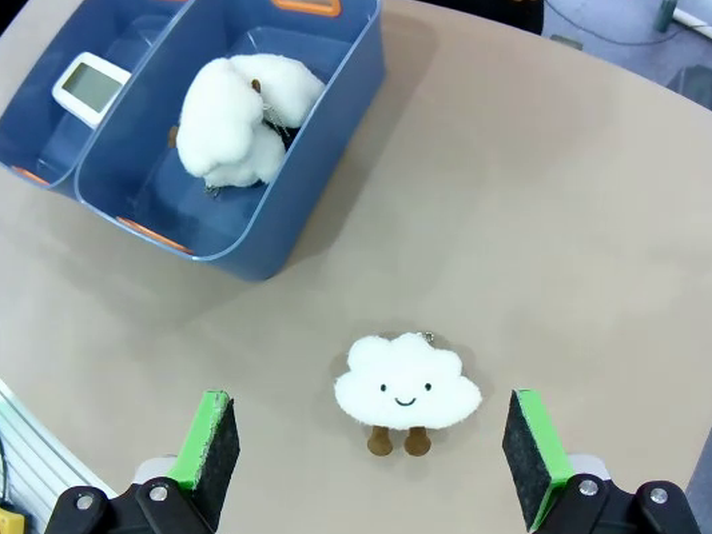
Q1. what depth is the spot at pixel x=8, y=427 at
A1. That's 23.8 inches.

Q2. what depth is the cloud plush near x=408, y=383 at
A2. That's 13.0 inches.

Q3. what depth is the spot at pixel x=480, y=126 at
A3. That's 16.6 inches.

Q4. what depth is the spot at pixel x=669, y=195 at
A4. That's 14.6 inches.

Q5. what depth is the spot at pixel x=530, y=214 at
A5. That's 15.4 inches.

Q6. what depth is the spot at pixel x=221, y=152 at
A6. That's 14.5 inches.

